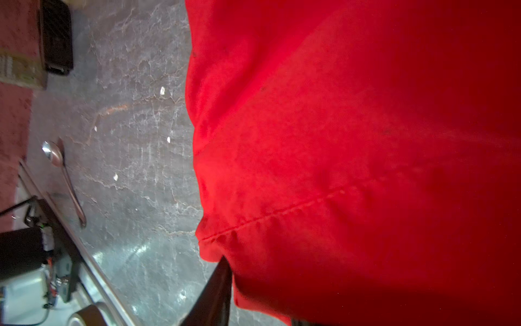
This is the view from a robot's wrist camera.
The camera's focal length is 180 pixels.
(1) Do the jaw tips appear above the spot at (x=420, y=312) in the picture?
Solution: yes
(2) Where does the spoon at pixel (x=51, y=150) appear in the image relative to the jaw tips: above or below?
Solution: above
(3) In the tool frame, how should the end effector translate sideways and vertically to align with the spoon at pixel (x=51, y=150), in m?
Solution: 0.327 to the left, then 0.033 down
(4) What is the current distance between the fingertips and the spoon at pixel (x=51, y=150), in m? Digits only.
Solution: 0.389
